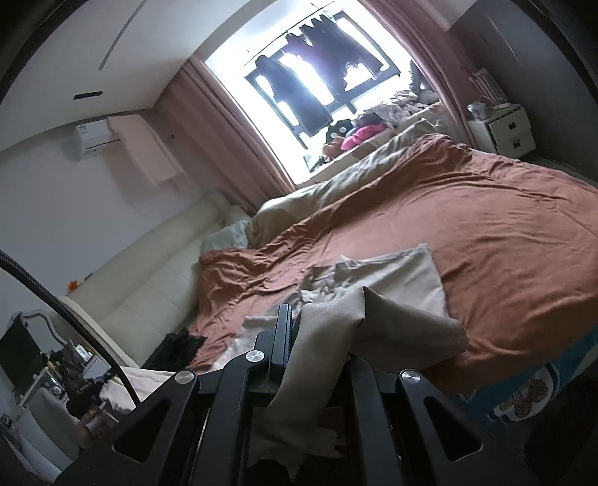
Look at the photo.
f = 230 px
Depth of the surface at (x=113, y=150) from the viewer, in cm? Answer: 138.1 centimetres
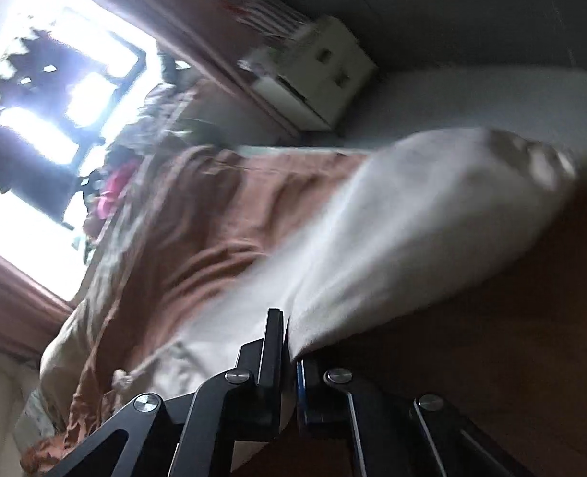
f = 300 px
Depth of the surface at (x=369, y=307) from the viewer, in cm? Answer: 10.6 centimetres
